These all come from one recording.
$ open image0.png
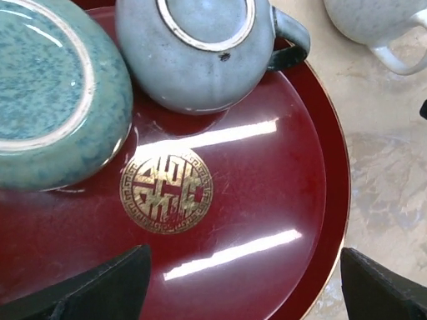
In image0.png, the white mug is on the right.
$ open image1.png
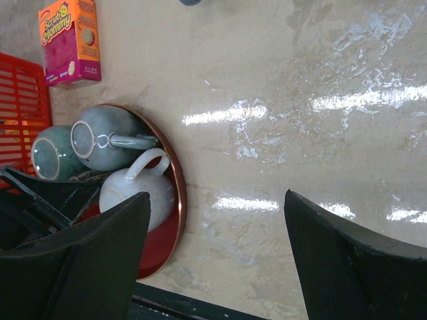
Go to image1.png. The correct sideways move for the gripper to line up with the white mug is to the left.
